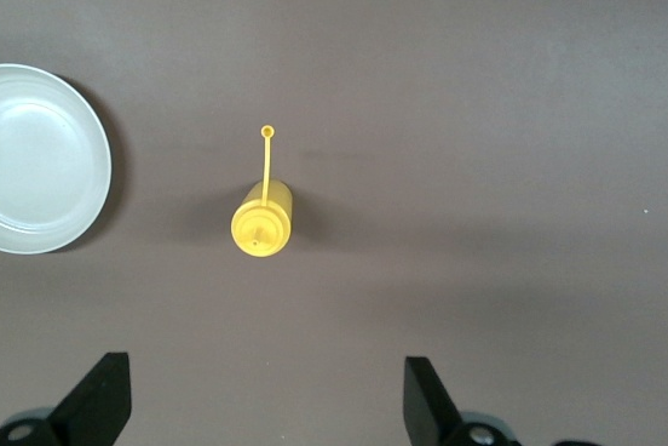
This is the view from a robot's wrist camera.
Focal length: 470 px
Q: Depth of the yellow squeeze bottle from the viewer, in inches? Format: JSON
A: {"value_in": 14.3}
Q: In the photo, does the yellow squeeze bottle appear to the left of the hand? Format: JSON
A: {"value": true}
